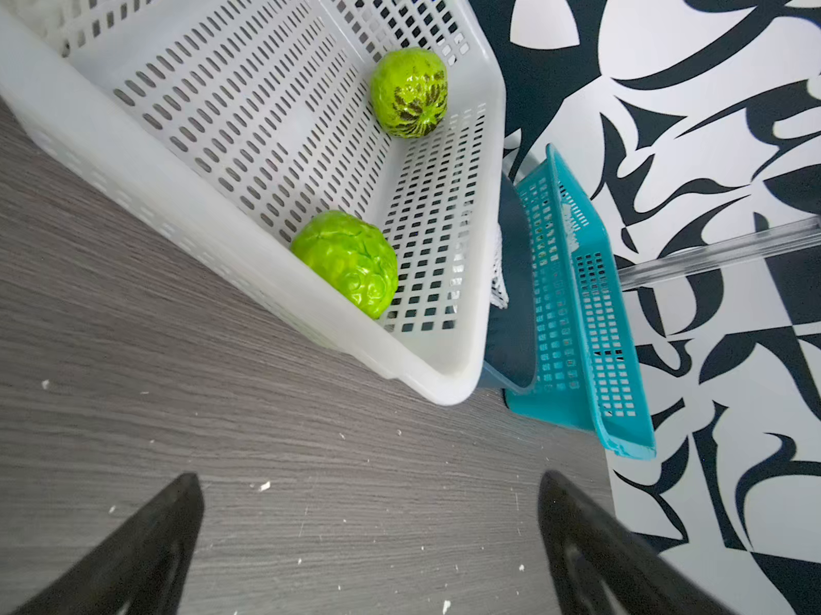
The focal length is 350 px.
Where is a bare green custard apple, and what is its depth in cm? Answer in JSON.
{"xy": [411, 71], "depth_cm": 30.3}
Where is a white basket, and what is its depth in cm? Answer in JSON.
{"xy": [201, 104], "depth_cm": 22.1}
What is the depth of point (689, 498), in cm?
59.9
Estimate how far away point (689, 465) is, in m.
0.61
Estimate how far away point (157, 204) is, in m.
0.09
